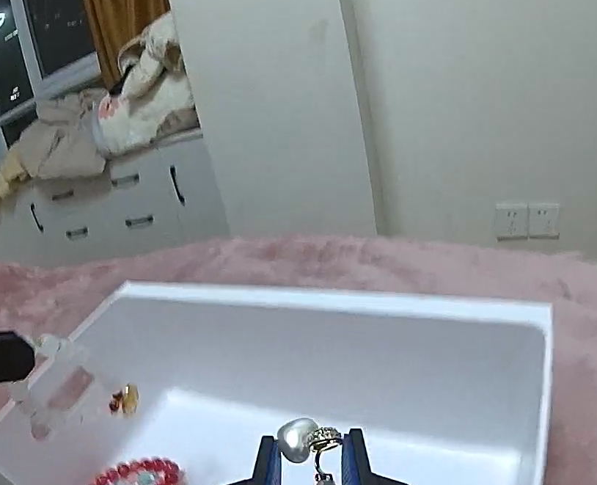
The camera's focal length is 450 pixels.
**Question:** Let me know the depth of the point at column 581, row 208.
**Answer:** about 99.8 cm

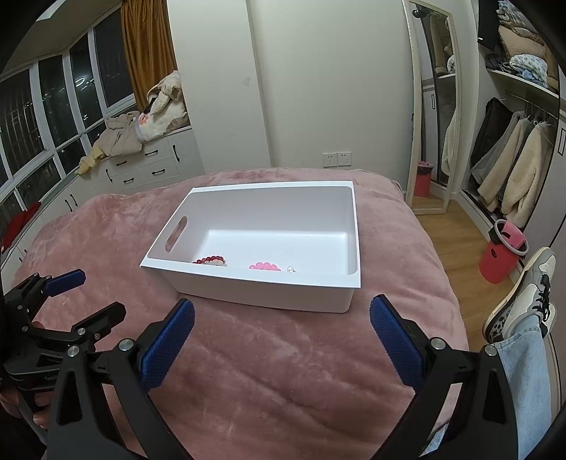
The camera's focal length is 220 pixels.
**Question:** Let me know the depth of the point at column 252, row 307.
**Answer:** about 30.4 cm

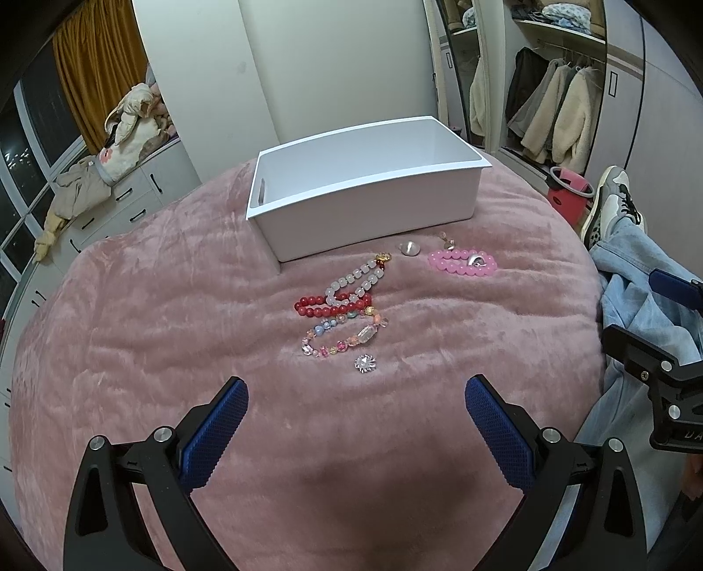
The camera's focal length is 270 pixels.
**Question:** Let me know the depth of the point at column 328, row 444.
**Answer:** about 21.7 cm

